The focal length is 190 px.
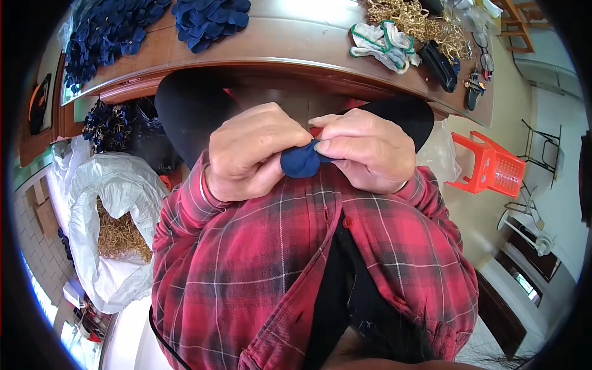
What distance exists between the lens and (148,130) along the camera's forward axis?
546mm

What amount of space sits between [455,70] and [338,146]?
16.10 inches

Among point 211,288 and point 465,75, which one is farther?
point 465,75

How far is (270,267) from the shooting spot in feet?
0.462

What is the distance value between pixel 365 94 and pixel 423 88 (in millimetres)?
250

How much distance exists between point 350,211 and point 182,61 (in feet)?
1.032

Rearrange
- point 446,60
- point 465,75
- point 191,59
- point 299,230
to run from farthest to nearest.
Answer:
1. point 465,75
2. point 446,60
3. point 191,59
4. point 299,230

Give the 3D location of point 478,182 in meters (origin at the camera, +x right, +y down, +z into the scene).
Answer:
(1.052, 0.019, 0.783)

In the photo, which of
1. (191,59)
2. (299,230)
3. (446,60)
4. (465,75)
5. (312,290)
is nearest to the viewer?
(312,290)

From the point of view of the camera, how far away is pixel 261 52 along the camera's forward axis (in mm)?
234

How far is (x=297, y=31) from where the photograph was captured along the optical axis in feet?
0.743

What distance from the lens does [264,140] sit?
132 millimetres

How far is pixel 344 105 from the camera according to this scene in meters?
0.776

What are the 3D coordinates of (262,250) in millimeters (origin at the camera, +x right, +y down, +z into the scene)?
(-35, 60, 149)

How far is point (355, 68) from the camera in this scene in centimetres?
27.0

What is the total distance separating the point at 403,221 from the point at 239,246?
0.518 feet

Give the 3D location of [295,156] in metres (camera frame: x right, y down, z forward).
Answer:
(-0.007, -0.019, 0.154)

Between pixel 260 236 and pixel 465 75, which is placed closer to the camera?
pixel 260 236

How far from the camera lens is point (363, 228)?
0.547 ft

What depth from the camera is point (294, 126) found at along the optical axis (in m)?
0.144

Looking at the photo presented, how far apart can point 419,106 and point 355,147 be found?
40.6cm

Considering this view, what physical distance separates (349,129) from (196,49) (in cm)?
25.6
